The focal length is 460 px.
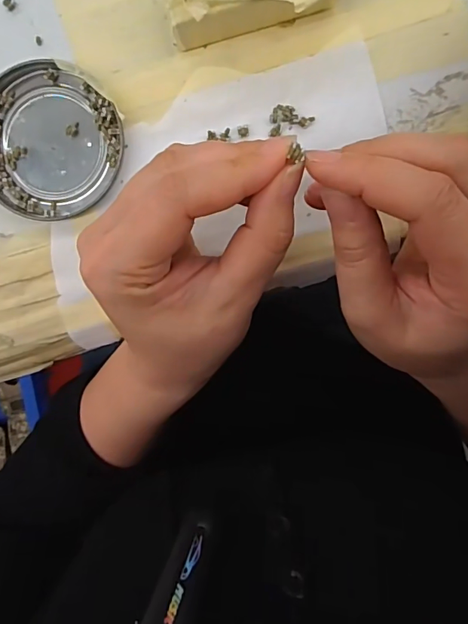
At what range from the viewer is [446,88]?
0.222 m

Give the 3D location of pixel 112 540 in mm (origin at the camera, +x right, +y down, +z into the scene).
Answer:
(-60, 111, 237)

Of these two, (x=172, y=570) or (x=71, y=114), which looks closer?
(x=172, y=570)

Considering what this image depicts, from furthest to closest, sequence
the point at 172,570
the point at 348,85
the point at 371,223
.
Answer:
the point at 348,85, the point at 172,570, the point at 371,223

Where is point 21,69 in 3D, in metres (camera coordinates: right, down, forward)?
(-0.110, -0.126, 0.222)

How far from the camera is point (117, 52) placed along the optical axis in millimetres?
224

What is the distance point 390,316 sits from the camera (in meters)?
0.185

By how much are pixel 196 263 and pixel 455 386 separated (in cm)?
14.4

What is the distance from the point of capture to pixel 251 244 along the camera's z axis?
168 mm

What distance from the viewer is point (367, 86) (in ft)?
0.729

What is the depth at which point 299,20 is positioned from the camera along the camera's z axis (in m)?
0.217

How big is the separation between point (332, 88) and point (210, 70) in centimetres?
6.3

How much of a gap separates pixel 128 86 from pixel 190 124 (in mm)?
38

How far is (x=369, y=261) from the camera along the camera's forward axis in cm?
17.2

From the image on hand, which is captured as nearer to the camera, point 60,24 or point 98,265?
point 98,265

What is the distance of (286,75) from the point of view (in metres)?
0.222

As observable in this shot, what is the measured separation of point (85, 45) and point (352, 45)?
137 mm

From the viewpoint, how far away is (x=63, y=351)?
0.266 metres

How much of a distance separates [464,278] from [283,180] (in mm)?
69

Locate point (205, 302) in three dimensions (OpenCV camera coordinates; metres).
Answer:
(-0.011, -0.005, 0.177)

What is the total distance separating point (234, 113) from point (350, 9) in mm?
75

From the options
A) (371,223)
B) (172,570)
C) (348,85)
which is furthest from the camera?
(348,85)

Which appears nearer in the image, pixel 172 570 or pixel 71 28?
pixel 172 570
